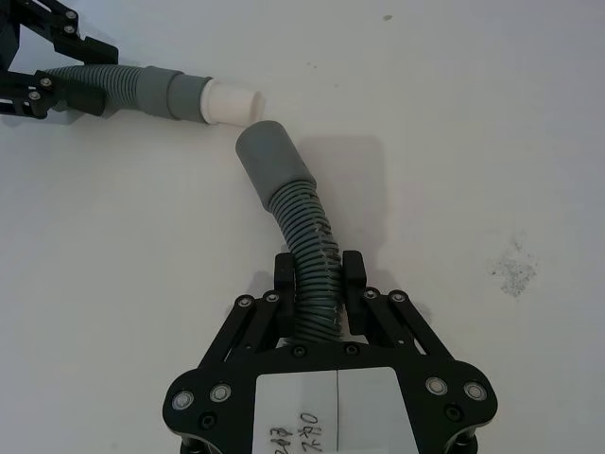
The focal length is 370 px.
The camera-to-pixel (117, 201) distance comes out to 199 mm.
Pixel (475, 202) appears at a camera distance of 176 mm.
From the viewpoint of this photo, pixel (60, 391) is 170 mm away.
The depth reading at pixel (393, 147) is 190 mm.
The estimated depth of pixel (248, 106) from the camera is 190 mm.
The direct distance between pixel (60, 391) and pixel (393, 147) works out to 198 mm.
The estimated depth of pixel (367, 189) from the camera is 184 mm.
